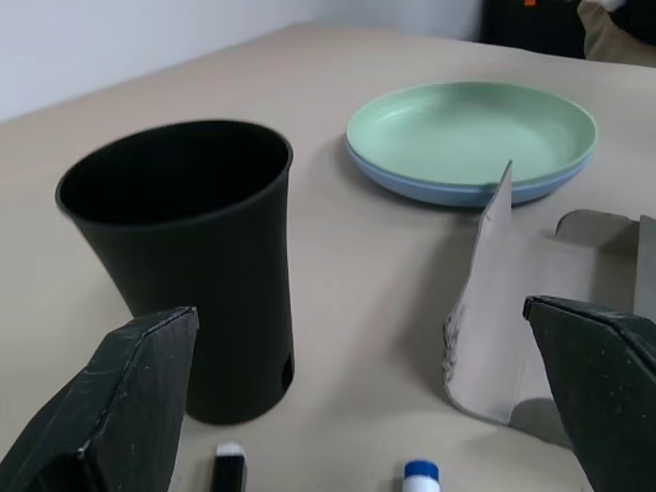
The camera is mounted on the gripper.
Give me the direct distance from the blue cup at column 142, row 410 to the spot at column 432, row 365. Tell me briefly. The camera can't see the blue cup from here.
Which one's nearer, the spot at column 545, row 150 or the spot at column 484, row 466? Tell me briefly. That would be the spot at column 484, row 466.
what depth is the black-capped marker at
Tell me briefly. Roughly 6.9 in from the viewpoint.
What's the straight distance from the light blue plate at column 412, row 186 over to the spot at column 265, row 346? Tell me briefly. About 7.1 in apart.
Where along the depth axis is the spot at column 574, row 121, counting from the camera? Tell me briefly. 15.5 in from the camera.
